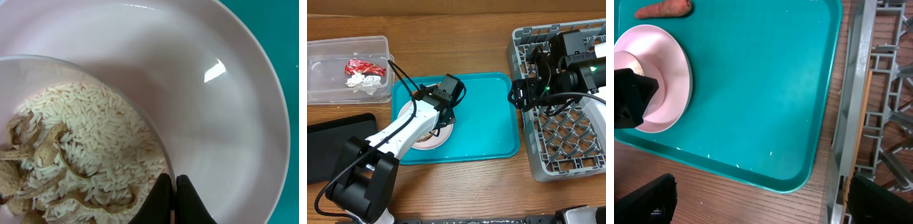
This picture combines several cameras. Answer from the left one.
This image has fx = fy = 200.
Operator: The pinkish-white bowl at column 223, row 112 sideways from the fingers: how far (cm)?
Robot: Right: 3.1 cm
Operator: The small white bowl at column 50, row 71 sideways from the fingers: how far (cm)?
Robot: Left: 6.6 cm
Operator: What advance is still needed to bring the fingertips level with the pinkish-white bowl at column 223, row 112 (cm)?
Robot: Roughly 3.9 cm
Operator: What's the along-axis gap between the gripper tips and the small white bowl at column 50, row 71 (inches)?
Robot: Roughly 1.4 in
